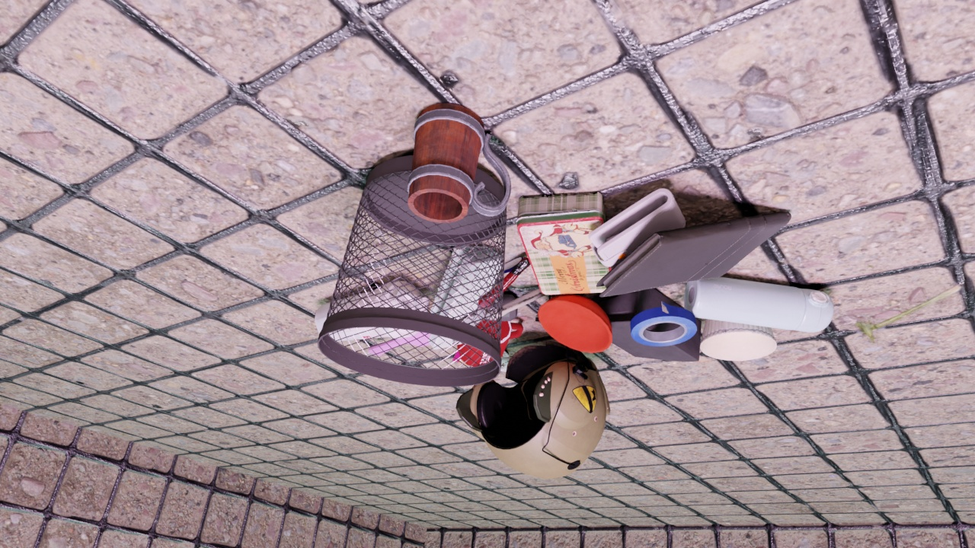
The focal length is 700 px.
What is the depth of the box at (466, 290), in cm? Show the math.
Opposite edges: (473, 245), (473, 326)
Physical size ≈ 12.5 cm
Size in the image = 326 - 245 = 81 px
Depth = focal length · physical size / size in the image = 700 · 12.5 / 81 = 108.0 cm
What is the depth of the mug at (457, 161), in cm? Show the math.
Opposite edges: (454, 104), (454, 222)
Physical size ≈ 13.2 cm
Size in the image = 222 - 104 = 118 px
Depth = focal length · physical size / size in the image = 700 · 13.2 / 118 = 78.3 cm
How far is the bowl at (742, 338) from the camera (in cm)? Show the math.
Opposite edges: (701, 338), (776, 347)
Physical size ≈ 12.2 cm
Size in the image = √((776 - 701)² + (347 - 338)²) = 76 px
Depth = focal length · physical size / size in the image = 700 · 12.2 / 76 = 112.4 cm
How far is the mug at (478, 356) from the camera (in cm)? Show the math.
Opposite edges: (454, 359), (521, 323)
Physical size ≈ 13.3 cm
Size in the image = √((521 - 454)² + (359 - 323)²) = 76 px
Depth = focal length · physical size / size in the image = 700 · 13.3 / 76 = 122.5 cm
